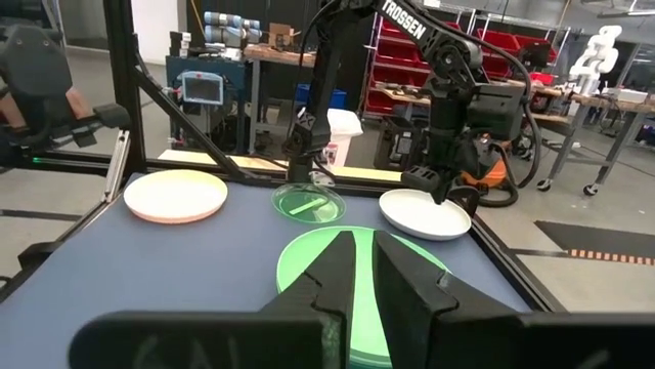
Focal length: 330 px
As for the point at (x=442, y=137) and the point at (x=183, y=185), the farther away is the point at (x=183, y=185).
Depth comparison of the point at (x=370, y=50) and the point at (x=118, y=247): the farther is the point at (x=370, y=50).
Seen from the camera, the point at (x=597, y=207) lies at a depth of 3.35 m.
